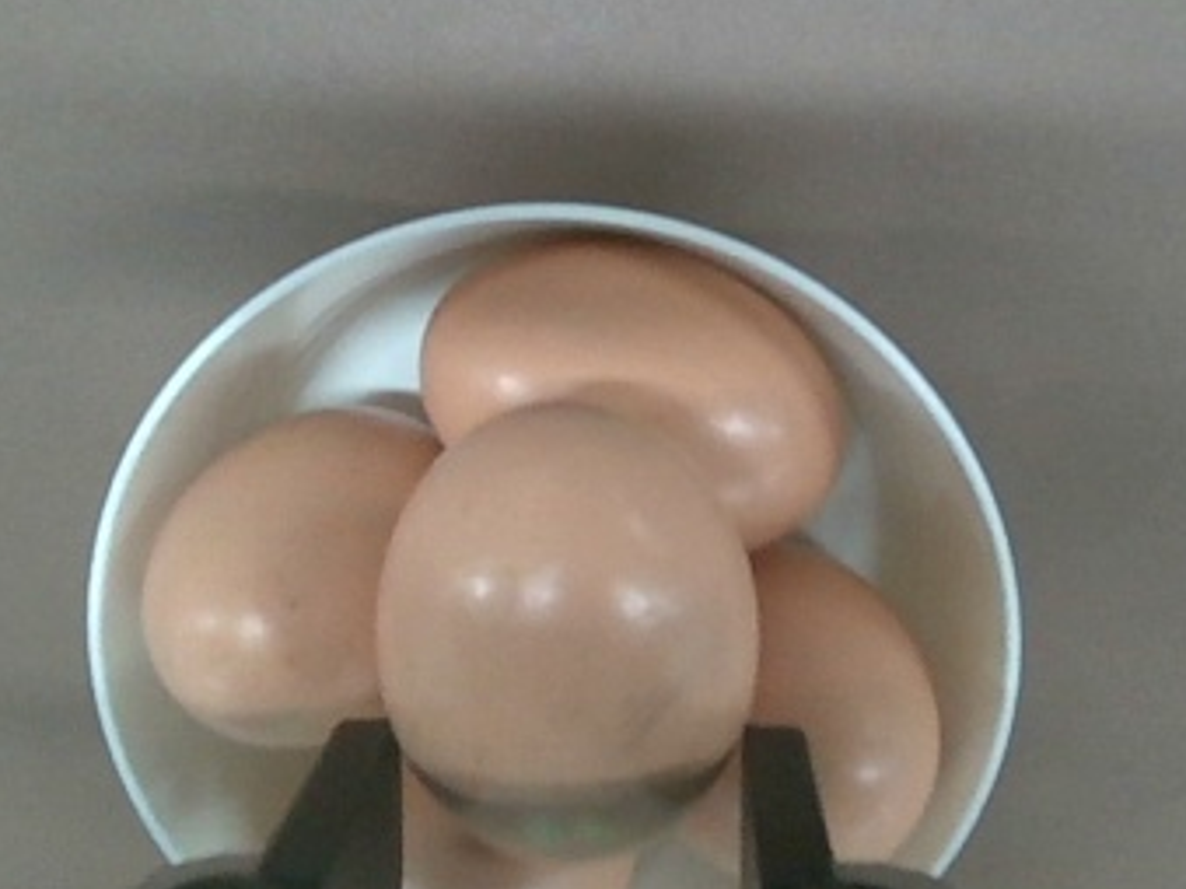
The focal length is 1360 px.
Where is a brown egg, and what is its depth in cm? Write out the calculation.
Pixel: (638, 327)
Edges: (443, 305), (844, 440)
Apparent size = √((844 - 443)² + (440 - 305)²) = 423 px
Actual size ≈ 5.4 cm
Distance from the camera = focal length · actual size / apparent size = 1360 · 5.4 / 423 = 17.4 cm
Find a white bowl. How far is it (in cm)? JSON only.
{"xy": [327, 337], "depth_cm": 18.6}
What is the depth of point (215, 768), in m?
0.184
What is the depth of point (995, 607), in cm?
17.0
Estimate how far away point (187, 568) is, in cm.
16.3
